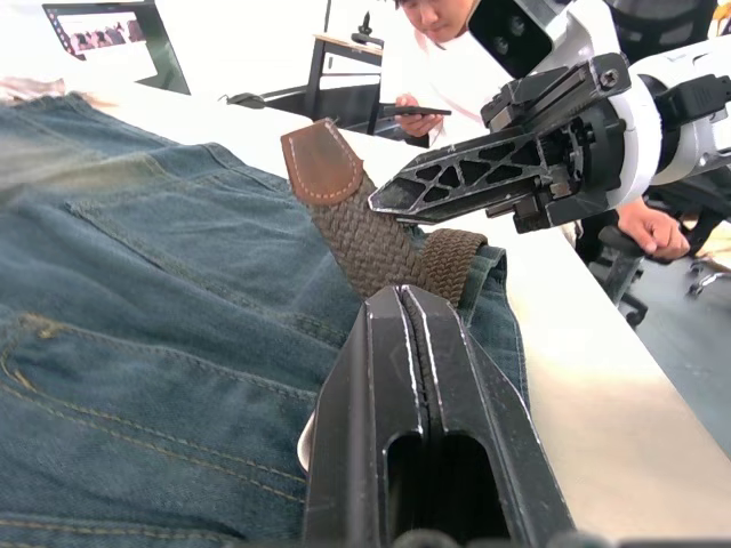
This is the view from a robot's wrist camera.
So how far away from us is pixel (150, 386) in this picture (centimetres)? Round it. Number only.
17
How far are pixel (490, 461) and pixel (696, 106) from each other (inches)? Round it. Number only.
8
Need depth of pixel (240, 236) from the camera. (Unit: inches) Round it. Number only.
12
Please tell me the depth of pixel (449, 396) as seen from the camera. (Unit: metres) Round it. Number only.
0.06
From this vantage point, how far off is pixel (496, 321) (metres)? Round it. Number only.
0.25
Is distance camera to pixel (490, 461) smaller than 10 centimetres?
yes
